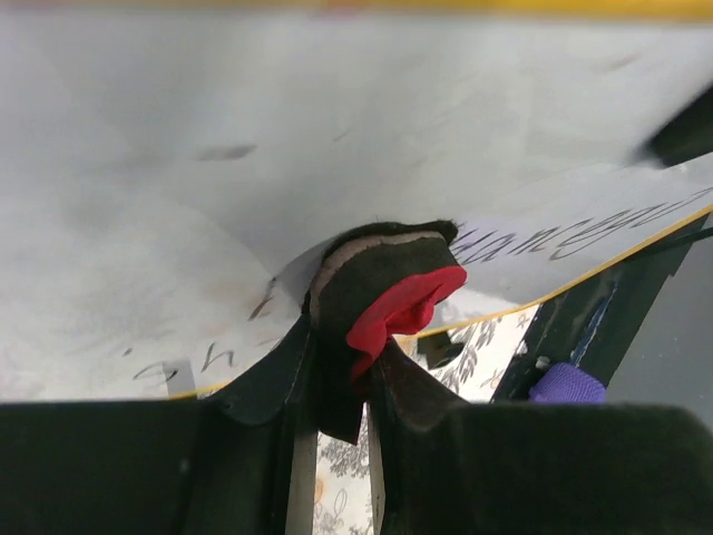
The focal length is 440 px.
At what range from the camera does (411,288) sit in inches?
3.91

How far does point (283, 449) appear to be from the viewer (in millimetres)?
58

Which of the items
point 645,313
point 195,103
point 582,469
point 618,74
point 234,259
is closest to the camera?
point 582,469

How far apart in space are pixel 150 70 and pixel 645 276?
1.366 ft

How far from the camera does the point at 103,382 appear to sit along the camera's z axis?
149 mm

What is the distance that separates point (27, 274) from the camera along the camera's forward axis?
0.075 meters

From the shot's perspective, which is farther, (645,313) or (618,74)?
(645,313)

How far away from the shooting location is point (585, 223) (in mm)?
151

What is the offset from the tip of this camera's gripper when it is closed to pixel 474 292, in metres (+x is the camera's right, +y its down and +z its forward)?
(0.056, -0.009, 0.041)

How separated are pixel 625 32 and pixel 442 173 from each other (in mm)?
36

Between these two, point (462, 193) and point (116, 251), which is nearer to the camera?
point (116, 251)

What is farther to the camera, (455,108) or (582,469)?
(455,108)

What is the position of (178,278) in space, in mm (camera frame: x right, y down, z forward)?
(-36, 1, 94)

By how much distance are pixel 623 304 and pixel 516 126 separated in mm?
347

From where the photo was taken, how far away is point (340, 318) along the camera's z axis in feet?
0.329

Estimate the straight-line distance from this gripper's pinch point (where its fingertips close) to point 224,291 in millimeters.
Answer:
52

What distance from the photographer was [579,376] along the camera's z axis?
317 millimetres

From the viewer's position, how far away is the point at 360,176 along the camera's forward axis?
7.9 cm

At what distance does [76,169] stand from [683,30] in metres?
0.092

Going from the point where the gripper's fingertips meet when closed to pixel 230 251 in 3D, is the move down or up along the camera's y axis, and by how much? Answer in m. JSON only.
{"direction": "up", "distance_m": 0.022}

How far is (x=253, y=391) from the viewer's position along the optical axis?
0.082 metres

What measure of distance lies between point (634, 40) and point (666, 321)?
0.414 metres

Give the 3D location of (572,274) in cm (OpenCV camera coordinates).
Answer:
(11.4, 0.2, 22.2)

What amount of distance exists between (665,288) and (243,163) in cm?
42.8

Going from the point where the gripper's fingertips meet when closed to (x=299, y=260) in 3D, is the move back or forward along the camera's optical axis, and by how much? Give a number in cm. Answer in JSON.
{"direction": "back", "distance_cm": 4.4}

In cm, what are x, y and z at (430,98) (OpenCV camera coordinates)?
(1.2, -2.6, 6.4)

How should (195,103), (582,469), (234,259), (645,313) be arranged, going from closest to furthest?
1. (582,469)
2. (195,103)
3. (234,259)
4. (645,313)
